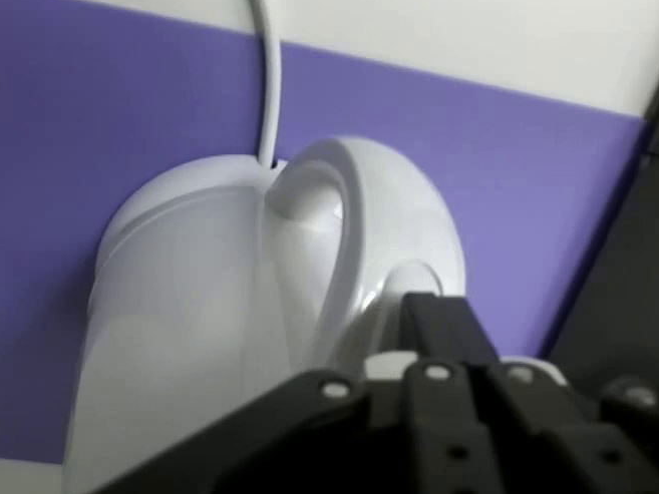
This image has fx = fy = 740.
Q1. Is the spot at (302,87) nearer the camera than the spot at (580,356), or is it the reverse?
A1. I'd say the spot at (302,87).

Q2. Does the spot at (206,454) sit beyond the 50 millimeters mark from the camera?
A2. Yes.

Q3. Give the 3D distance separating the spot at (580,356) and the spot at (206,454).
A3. Around 342 millimeters, point to point.

